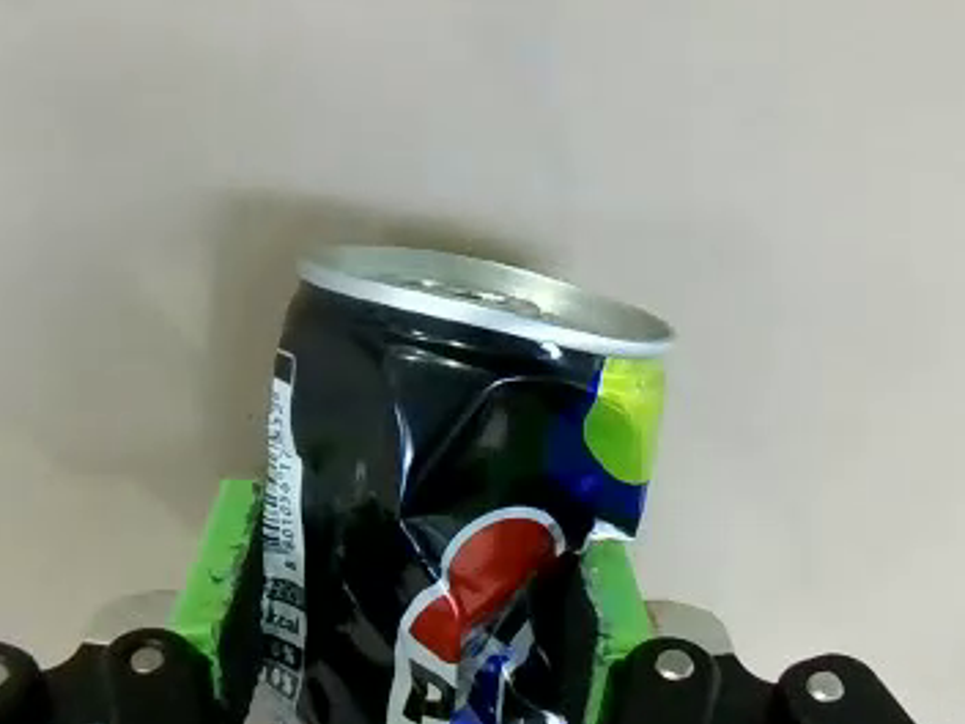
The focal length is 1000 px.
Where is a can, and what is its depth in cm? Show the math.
Pixel: (464, 407)
Edges: (262, 551), (631, 579)
Apparent span = sqrt((631 - 262)^2 + (579 - 551)^2) = 370 px
Real span: about 5.0 cm
Depth = focal length * real span / apparent span = 1000 * 5.0 / 370 = 13.5 cm
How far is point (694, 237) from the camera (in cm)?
16.7
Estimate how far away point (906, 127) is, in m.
0.172
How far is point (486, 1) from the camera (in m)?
0.151
